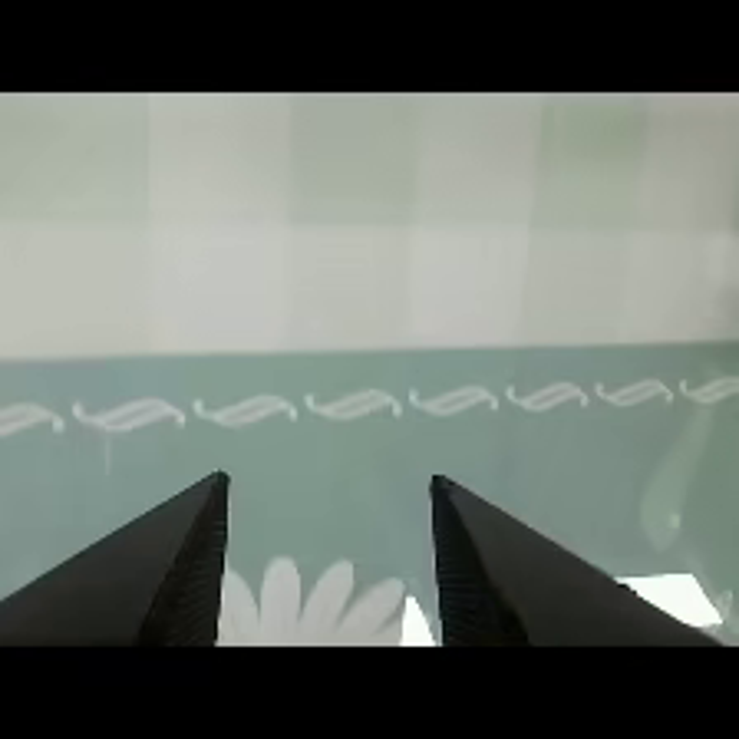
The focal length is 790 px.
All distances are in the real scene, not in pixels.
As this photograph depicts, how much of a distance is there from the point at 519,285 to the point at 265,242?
8.7 centimetres

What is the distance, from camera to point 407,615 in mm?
286

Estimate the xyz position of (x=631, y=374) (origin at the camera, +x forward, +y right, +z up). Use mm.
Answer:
(286, 104, 3)

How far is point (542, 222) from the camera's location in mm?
262

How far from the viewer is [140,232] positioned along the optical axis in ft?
0.749

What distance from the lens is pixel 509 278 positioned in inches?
10.38

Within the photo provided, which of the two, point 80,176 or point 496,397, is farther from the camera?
point 496,397

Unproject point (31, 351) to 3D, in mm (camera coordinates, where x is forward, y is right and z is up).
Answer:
(228, -90, 9)

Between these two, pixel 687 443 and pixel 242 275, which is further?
pixel 687 443

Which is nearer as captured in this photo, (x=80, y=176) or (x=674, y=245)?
(x=80, y=176)

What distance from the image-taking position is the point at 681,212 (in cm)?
27.5

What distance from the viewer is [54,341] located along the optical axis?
0.229m

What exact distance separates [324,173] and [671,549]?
20.0 cm

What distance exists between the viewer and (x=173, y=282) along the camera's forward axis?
0.234 meters

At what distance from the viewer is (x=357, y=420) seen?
0.261 m

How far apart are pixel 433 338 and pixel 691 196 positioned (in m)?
0.105

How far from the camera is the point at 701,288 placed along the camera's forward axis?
0.285 metres

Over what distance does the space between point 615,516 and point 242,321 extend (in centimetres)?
16.1

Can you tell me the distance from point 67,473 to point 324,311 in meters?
0.092

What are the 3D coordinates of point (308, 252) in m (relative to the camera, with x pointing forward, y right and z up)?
(0.243, -0.011, 0.040)

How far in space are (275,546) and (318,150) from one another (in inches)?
5.03
